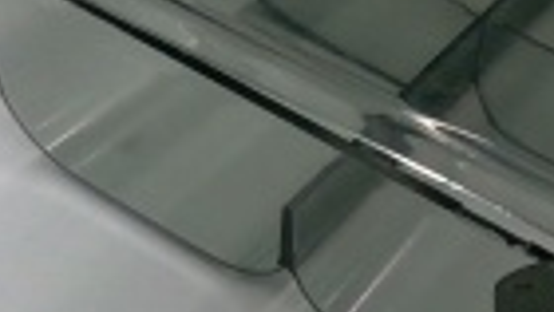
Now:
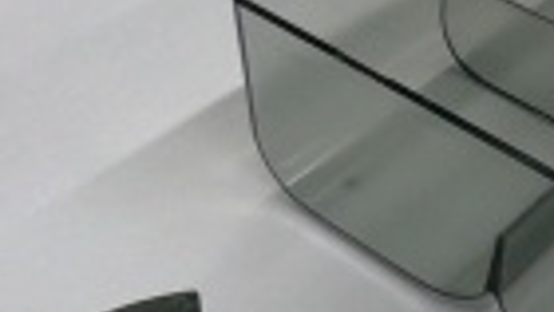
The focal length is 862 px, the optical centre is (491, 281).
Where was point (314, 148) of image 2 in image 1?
[76, 108]
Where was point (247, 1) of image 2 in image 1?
out of view
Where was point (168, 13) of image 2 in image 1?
out of view
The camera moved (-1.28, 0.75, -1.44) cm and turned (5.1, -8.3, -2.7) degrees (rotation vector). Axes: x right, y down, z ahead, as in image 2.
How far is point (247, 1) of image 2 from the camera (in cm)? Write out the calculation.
Same point in image 1: out of view, so can't triangulate
Depth ≈ 15.0 cm
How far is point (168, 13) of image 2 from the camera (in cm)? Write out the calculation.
Same point in image 1: out of view, so can't triangulate
Depth ≈ 22.2 cm
